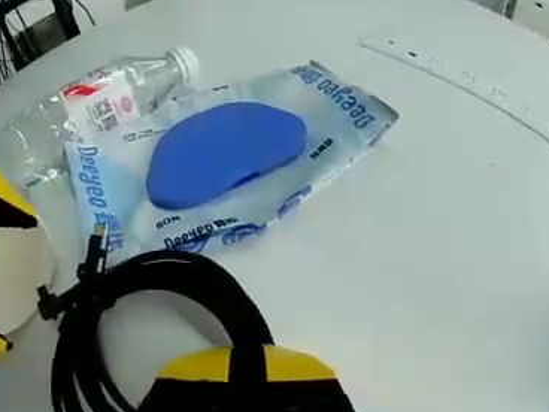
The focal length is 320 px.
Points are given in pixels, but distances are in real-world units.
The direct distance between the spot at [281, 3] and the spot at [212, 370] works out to 510 millimetres.
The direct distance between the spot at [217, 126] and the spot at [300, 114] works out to 59 millimetres.
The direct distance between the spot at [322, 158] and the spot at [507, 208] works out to 143 millimetres.
